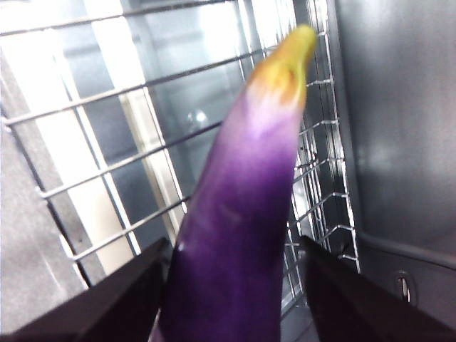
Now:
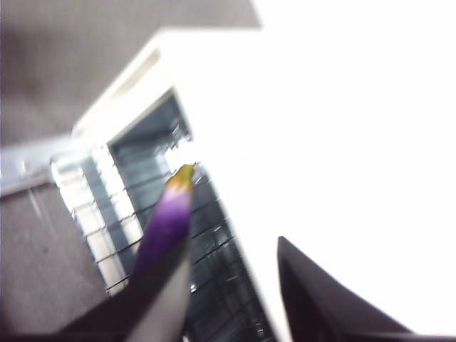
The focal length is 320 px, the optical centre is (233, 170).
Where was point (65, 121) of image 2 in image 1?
out of view
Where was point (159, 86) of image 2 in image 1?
out of view
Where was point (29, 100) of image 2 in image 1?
out of view
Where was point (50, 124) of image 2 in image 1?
out of view
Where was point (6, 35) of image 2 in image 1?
out of view
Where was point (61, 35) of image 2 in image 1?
out of view
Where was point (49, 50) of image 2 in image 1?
out of view
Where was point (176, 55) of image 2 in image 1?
out of view
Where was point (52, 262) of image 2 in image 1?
out of view
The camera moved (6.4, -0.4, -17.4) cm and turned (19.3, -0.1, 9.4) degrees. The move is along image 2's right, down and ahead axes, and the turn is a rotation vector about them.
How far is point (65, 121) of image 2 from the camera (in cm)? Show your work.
Match in image 1: out of view, so can't triangulate
Depth by eye ≈ 34.3 cm
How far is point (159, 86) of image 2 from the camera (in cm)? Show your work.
Match in image 1: out of view, so can't triangulate
Depth by eye ≈ 20.2 cm
